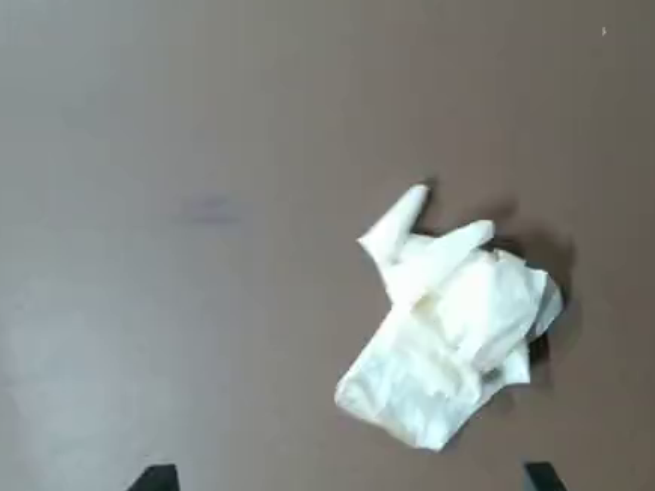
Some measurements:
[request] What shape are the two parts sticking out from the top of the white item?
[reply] Long, narrow finger shapes
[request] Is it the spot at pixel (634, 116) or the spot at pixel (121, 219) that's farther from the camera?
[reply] the spot at pixel (121, 219)
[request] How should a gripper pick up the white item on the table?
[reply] Gently pinch one of its raised folds, since it looks thin and soft.
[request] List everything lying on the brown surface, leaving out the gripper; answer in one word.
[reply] Glove
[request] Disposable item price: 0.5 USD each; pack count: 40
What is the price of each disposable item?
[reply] 0.5 USD
